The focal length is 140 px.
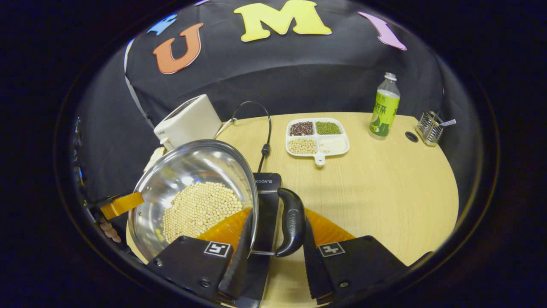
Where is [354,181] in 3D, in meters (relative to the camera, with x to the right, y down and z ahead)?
(0.166, 0.057, 0.247)

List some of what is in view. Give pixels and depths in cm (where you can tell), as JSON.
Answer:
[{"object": "green bottle", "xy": [384, 109], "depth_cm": 23.5}, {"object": "cooktop", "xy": [266, 201], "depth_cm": 20.2}, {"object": "pot", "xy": [180, 171], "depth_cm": 22.9}, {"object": "wire holder", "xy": [430, 127]}]

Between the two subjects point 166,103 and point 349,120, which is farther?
point 166,103

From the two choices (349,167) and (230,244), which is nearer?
(230,244)

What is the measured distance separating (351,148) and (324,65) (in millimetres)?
400

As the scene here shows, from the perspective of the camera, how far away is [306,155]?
30.7 centimetres

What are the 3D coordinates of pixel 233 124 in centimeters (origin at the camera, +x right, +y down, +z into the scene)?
(-16.0, -14.4, 51.0)

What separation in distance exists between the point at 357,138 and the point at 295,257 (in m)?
0.35

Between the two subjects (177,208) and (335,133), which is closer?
(177,208)

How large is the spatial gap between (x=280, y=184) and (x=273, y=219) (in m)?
0.07

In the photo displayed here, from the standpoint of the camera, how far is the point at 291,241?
8.8cm

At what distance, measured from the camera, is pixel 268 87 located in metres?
0.51

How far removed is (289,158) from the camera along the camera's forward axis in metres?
0.33

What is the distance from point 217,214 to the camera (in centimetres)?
19.1

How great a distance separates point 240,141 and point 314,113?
278 mm

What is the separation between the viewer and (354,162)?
27.9 cm

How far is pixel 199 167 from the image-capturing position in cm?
23.2

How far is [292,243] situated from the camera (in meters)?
0.09
